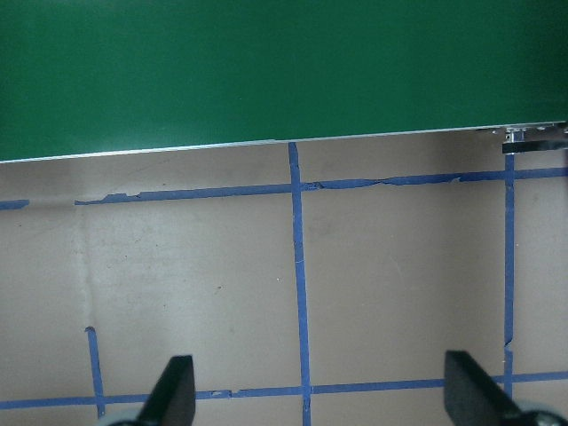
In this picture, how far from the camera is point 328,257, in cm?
Approx. 47 centimetres.
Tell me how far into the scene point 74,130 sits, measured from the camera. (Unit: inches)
Approx. 15 inches.
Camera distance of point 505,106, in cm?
Approx. 38 centimetres.
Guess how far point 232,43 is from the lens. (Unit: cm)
Approx. 37 centimetres.
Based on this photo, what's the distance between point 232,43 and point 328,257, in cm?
Approx. 25 centimetres.
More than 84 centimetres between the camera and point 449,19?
Nope.
